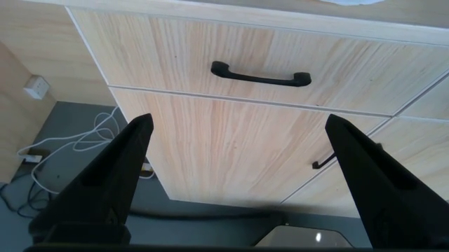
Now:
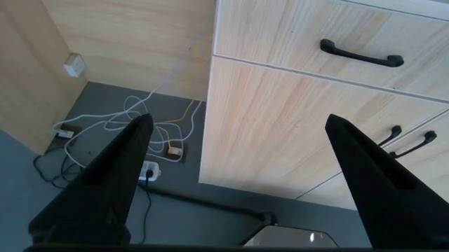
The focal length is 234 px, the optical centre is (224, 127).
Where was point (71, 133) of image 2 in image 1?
[40, 157]
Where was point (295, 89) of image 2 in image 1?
[212, 112]
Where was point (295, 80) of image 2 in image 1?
[207, 104]
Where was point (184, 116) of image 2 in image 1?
hidden
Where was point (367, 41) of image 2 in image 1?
[264, 60]
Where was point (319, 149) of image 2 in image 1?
[271, 165]
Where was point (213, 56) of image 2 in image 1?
[109, 87]
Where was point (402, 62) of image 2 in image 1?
[309, 81]
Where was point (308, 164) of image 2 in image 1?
[268, 179]
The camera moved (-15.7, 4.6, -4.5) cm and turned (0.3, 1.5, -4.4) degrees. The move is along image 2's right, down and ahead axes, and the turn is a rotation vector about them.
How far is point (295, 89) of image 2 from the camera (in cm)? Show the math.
Same point in image 1: (212, 112)
Lens distortion: small
Corrected for the turn = (212, 112) rotated by (-0.3, -1.5, 4.4) degrees = (207, 112)
Parallax in x = 207 - 295 = -88 px
Pixels from centre = 207 - 224 = -17 px
Depth = (focal length * move right - pixels from centre * move ahead) / parallax = (234 * (-15.7) - (-17) * (-4.5)) / (-88) = (-3673.8 - 76.5) / (-88) = -3750.3 / (-88) = 42.6 cm
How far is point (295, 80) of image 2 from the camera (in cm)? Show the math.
Same point in image 1: (207, 104)
Lens distortion: small
Corrected for the turn = (207, 104) rotated by (-0.3, -1.5, 4.4) degrees = (203, 104)
Parallax in x = 203 - 295 = -92 px
Pixels from centre = 203 - 224 = -21 px
Depth = (focal length * move right - pixels from centre * move ahead) / parallax = (234 * (-15.7) - (-21) * (-4.5)) / (-92) = (-3673.8 - 94.5) / (-92) = -3768.3 / (-92) = 41.0 cm
